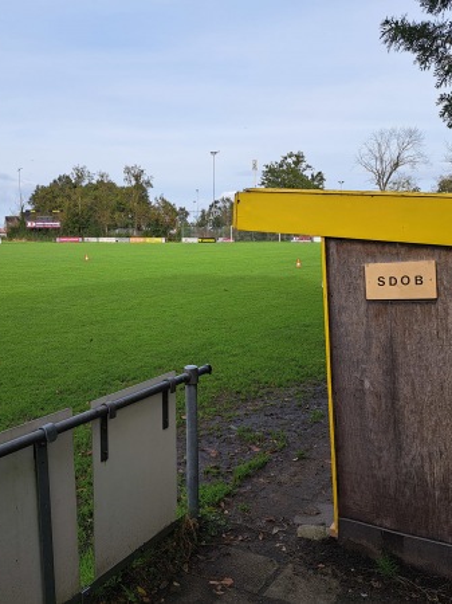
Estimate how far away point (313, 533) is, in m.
3.641
